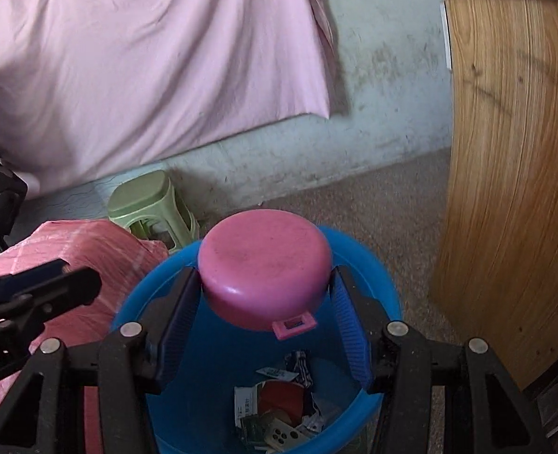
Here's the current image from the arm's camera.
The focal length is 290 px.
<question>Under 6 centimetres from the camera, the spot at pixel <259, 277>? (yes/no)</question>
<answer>no</answer>
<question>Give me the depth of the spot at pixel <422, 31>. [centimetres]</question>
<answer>89.9 centimetres</answer>
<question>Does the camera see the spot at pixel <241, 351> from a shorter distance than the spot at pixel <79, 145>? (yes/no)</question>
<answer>yes</answer>
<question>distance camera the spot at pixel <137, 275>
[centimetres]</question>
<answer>35.9 centimetres</answer>
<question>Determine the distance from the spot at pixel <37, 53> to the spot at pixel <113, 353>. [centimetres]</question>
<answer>117.9 centimetres</answer>
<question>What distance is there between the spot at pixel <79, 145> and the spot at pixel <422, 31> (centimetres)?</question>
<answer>146.8 centimetres</answer>
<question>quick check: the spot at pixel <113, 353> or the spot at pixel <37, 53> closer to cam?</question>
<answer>the spot at pixel <113, 353></answer>
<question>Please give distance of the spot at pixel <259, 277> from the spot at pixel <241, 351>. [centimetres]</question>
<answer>34.2 centimetres</answer>
